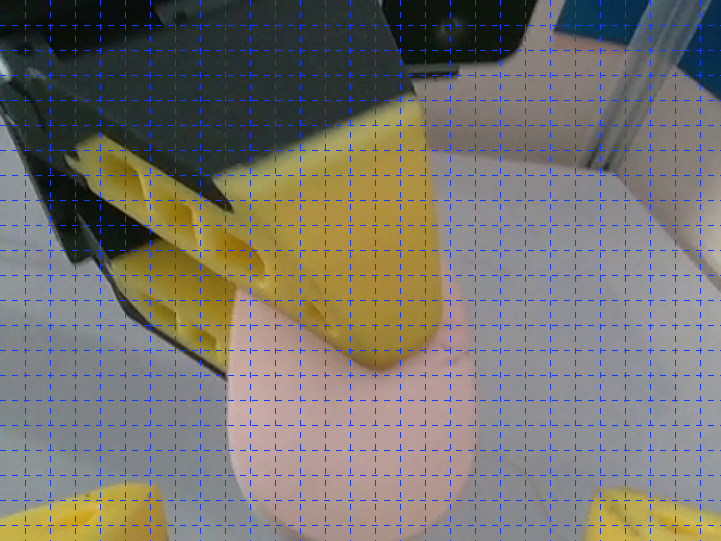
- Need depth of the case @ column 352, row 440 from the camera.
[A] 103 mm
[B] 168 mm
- A
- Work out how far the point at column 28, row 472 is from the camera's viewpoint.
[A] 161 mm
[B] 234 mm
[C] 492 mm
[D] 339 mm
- D
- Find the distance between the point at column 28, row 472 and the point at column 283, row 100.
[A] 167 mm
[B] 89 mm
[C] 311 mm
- C
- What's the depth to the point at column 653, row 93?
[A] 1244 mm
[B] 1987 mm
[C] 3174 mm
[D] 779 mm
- D
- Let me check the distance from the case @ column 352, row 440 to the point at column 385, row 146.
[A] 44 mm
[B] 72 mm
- A
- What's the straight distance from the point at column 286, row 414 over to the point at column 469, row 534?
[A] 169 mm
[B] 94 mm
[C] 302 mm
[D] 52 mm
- C
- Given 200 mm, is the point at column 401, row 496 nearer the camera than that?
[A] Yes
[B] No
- A
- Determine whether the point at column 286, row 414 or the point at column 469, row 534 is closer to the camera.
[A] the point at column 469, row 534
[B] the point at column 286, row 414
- B
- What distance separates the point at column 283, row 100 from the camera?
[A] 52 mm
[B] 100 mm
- B
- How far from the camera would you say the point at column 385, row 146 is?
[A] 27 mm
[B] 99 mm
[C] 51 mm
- B
